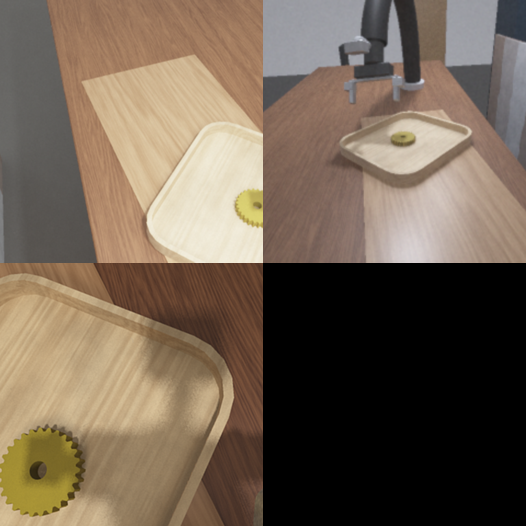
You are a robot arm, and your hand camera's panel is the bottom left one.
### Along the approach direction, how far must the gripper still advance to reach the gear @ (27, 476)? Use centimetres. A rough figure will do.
8 cm

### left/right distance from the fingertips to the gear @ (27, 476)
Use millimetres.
69 mm to the left

